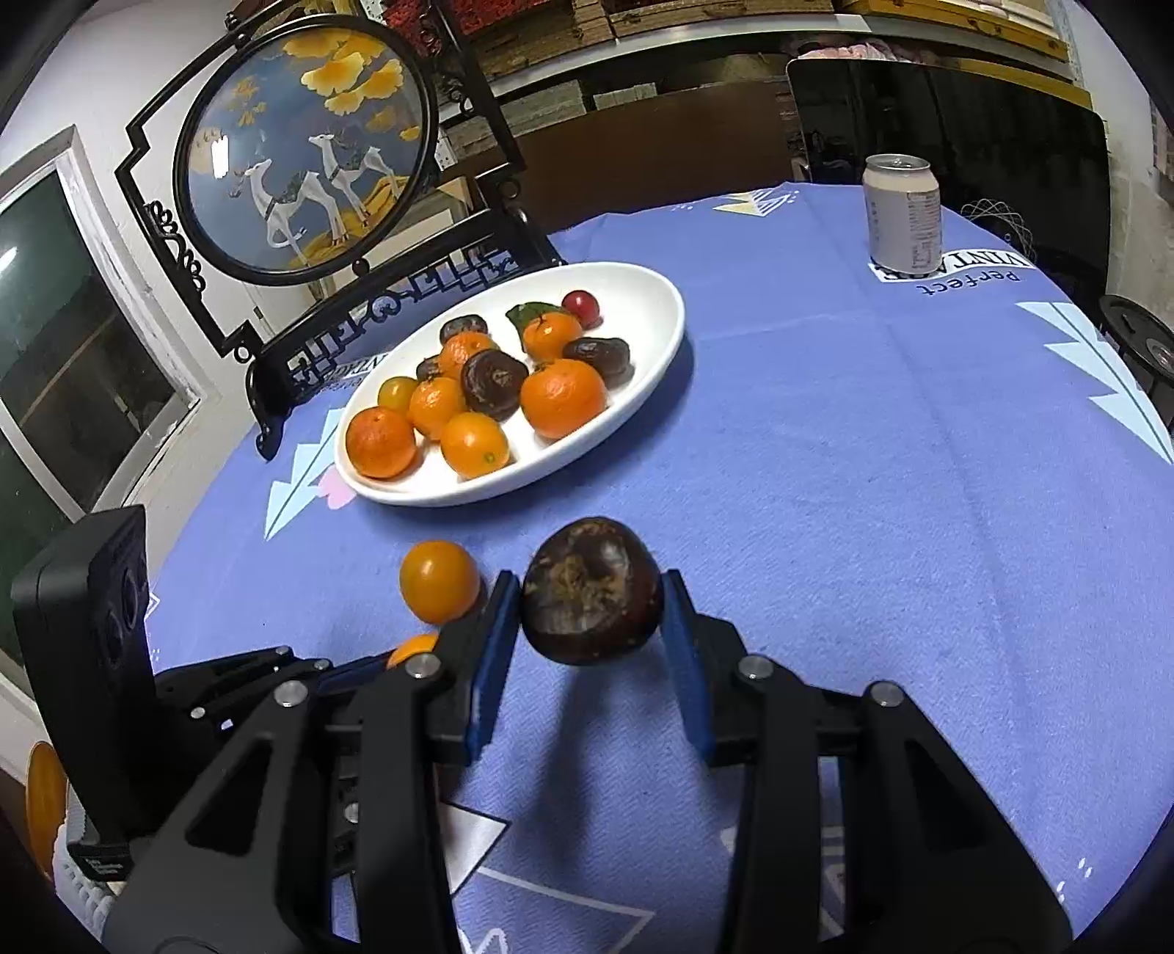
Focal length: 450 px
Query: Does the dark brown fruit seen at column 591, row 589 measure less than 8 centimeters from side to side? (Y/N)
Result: Y
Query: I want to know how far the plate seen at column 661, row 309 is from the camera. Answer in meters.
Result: Approximately 0.278 meters.
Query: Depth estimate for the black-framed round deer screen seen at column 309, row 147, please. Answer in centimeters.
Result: I'd say 30.3 centimeters.
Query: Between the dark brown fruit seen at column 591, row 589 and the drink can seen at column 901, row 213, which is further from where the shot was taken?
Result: That's the drink can.
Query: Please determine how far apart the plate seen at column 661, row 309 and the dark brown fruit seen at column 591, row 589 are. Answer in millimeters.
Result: Straight line: 221 millimeters.
